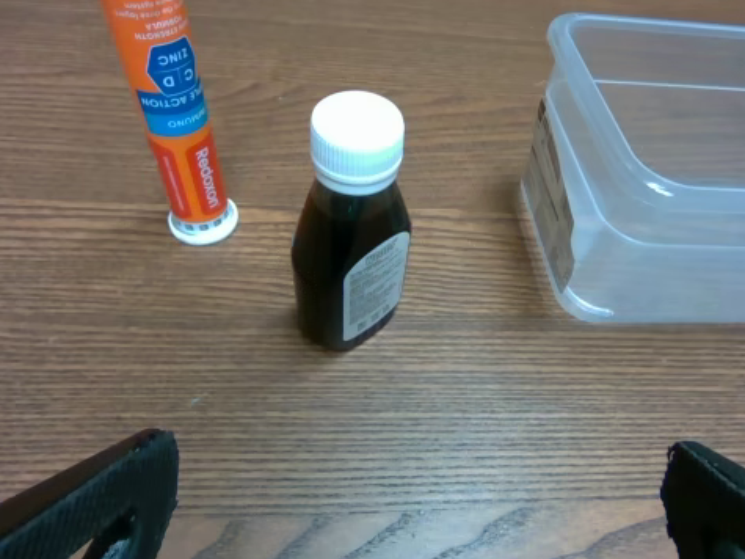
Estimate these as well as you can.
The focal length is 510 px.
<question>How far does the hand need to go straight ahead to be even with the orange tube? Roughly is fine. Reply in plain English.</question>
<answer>Around 141 mm to go.</answer>
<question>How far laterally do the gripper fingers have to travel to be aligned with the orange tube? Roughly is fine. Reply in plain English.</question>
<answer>Best guess: 99 mm to the left.</answer>
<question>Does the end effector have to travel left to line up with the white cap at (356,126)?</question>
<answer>yes</answer>
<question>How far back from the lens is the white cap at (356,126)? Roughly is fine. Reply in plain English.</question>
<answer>Depth: 156 mm.</answer>
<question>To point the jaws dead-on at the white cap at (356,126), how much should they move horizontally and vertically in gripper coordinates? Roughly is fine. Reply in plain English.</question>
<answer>It's 19 mm to the left and 46 mm up in the gripper's frame.</answer>
